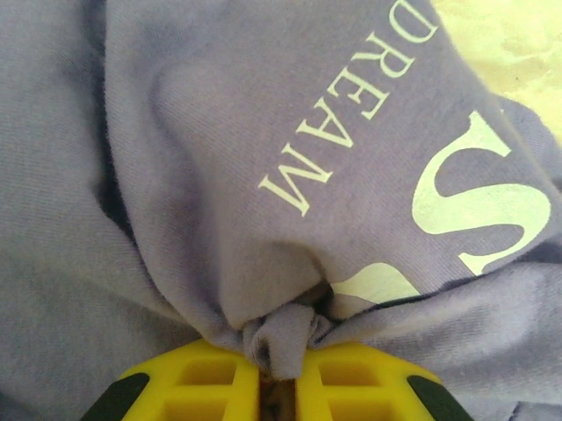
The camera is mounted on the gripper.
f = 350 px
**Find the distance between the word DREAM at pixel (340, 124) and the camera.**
about 63 millimeters

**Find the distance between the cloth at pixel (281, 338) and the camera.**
about 63 millimeters

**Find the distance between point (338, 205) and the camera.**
about 65 millimeters

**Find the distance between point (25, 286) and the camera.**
about 80 millimeters

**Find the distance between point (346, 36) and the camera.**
about 63 millimeters

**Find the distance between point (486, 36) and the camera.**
about 135 millimeters

